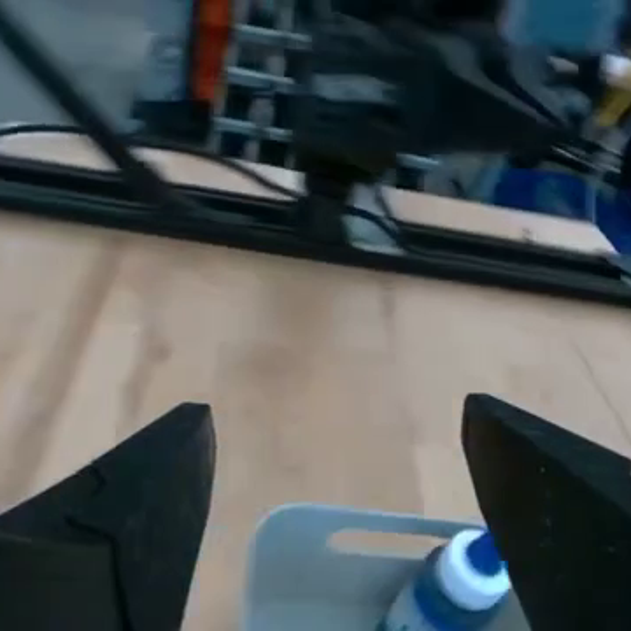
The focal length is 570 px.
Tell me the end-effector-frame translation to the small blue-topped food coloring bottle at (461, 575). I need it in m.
To land the fingertips on the small blue-topped food coloring bottle at (461, 575), translate the gripper 0.059m right, 0.120m down and 0.080m forward.
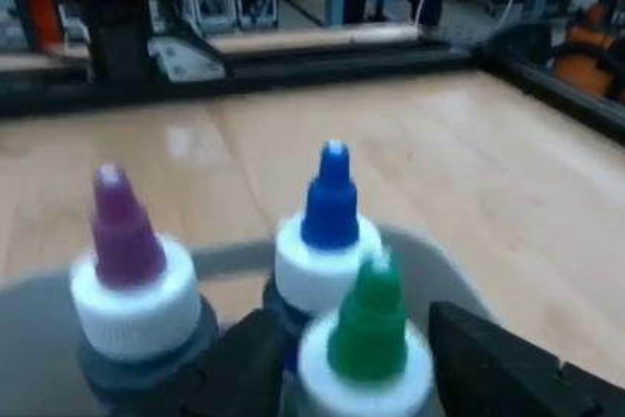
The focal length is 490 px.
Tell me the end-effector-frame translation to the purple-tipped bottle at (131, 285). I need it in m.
To land the fingertips on the purple-tipped bottle at (131, 285), translate the gripper 0.049m left, 0.009m up and 0.002m back.
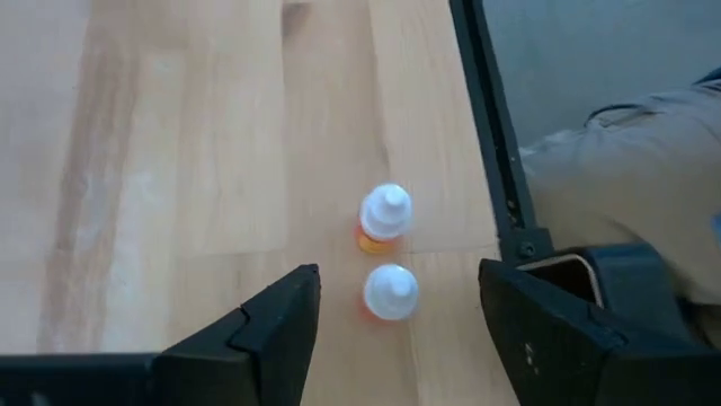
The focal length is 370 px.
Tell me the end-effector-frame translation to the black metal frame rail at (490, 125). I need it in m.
To land the fingertips on the black metal frame rail at (490, 125), translate the gripper 0.053m right, 0.032m up and 0.088m forward.
